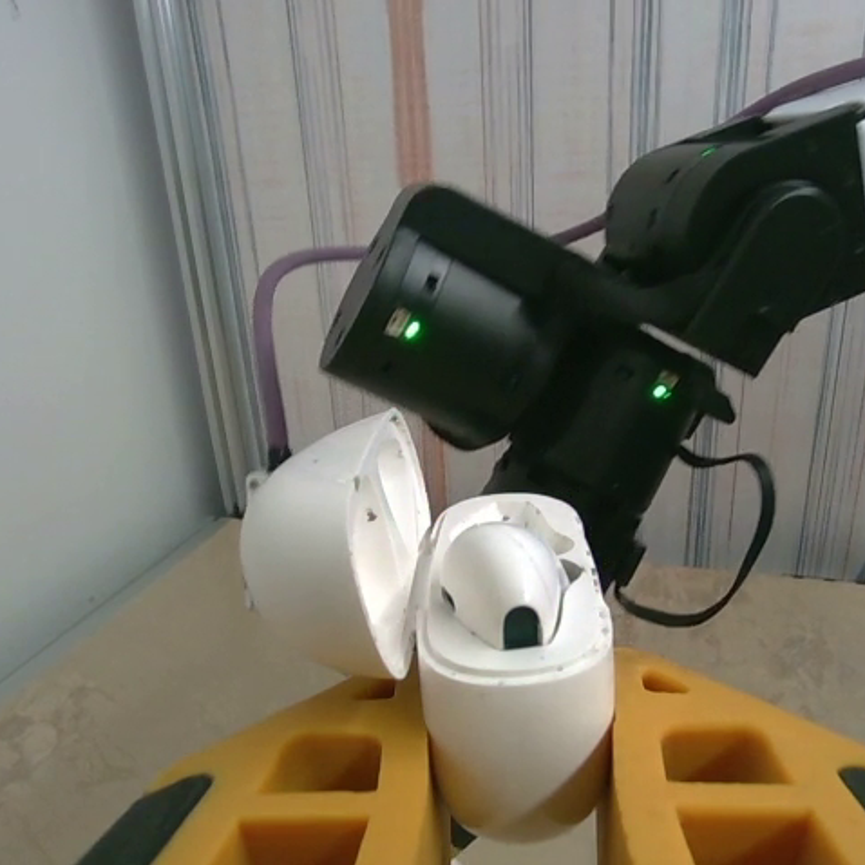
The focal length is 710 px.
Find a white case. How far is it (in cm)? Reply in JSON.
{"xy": [516, 706], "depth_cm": 6.7}
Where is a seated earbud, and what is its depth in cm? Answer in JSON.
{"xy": [498, 589], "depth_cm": 7.1}
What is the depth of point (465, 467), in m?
0.82
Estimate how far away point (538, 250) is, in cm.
21.7
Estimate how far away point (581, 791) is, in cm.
7.2
